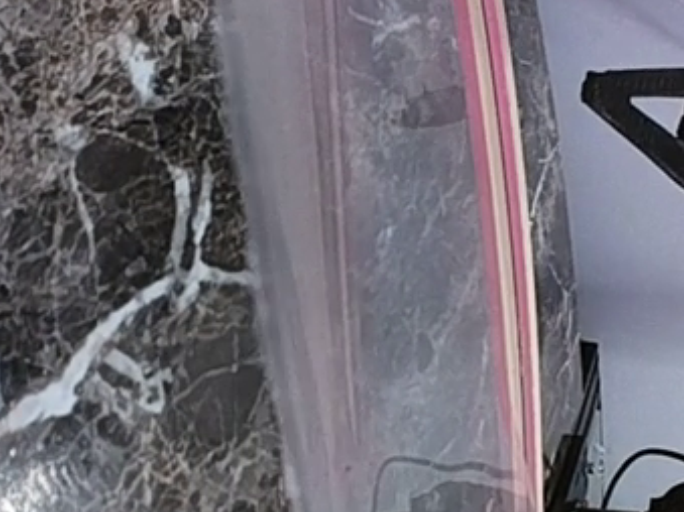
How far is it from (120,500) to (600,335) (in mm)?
569

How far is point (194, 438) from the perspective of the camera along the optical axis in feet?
0.51

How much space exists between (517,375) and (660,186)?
27.2 centimetres

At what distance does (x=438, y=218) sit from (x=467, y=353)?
69mm

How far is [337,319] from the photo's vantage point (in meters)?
0.21

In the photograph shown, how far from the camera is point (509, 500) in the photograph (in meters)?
0.37

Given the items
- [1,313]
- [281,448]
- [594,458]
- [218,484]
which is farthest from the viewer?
[594,458]

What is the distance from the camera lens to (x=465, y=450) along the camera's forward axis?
0.31 metres

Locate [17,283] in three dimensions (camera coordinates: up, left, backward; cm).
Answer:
(-0.5, 5.8, -11.4)

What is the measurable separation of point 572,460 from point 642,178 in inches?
9.41

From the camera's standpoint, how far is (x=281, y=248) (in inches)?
7.33

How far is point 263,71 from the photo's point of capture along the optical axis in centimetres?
17.8

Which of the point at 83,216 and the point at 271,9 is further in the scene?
the point at 271,9

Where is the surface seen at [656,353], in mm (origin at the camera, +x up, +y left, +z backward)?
(-94, -299, -609)

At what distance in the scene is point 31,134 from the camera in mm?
116

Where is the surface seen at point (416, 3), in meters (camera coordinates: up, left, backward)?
(0.102, -0.031, -0.267)

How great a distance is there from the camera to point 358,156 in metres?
0.22

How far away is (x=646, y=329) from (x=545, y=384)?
20.8 cm

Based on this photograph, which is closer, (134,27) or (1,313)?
(1,313)

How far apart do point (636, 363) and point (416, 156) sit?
463mm

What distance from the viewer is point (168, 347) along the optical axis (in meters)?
0.15

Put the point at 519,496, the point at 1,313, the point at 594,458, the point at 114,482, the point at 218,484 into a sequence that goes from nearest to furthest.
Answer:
the point at 1,313 → the point at 114,482 → the point at 218,484 → the point at 519,496 → the point at 594,458
